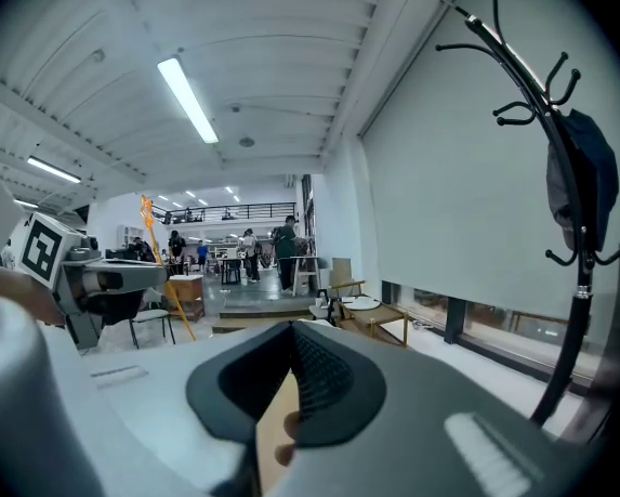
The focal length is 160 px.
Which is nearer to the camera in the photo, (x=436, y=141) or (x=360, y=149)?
(x=436, y=141)

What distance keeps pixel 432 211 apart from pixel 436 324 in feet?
5.24

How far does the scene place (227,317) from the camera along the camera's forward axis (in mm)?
3675

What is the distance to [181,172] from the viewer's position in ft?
13.67

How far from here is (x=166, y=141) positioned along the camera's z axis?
2.73m

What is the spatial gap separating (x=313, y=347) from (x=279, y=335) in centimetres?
2.0

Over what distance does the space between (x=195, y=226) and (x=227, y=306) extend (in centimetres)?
405.8

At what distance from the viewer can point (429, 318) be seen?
220.9cm

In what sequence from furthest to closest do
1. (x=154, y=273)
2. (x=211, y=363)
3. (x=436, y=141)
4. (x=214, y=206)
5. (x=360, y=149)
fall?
(x=214, y=206), (x=360, y=149), (x=436, y=141), (x=154, y=273), (x=211, y=363)

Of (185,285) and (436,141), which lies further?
(185,285)

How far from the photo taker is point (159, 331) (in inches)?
108.16

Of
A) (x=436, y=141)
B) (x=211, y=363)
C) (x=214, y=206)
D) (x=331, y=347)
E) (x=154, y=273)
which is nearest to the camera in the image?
(x=211, y=363)

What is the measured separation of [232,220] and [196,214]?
1.70m

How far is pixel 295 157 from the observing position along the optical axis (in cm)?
473.4

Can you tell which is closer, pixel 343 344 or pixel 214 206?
pixel 343 344

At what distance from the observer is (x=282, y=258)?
16.882ft

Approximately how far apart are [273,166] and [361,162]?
2746mm

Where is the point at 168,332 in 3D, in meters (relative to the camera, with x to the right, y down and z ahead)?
(-3.239, 2.052, 2.815)

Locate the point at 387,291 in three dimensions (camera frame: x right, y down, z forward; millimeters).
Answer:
(1604, 896, 3205)

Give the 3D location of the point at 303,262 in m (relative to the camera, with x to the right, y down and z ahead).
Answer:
(-0.209, 0.459, 5.330)

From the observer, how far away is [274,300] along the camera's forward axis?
4502 millimetres

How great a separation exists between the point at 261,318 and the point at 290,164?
178.02 inches

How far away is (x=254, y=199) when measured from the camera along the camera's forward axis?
6.31 meters
